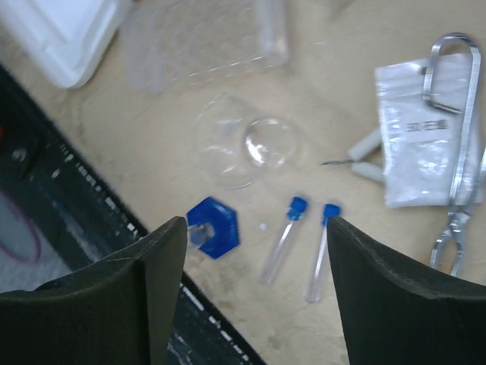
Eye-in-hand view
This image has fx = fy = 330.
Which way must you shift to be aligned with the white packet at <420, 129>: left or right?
Easy: right.
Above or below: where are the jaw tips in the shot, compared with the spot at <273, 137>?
In the shot, the jaw tips are below the spot at <273, 137>.
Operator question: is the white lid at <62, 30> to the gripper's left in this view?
yes
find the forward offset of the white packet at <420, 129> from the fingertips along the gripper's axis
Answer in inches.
Something like 3.3 in.
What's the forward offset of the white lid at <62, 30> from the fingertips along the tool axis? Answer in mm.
Something like 262 mm.
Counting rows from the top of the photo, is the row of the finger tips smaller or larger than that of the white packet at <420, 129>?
The row number is larger for the finger tips.
